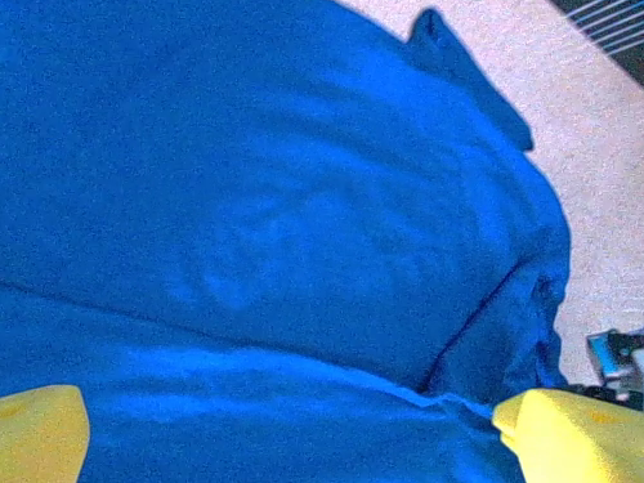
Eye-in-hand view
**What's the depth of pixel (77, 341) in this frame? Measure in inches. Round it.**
That's 10 inches.

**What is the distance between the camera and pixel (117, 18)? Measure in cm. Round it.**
Looks like 29 centimeters.

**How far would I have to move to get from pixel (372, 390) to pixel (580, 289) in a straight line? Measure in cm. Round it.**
Around 34 centimeters.

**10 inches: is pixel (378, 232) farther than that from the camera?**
Yes

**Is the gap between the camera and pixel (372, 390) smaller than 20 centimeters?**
No

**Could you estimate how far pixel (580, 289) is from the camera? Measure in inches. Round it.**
Estimated at 23 inches.

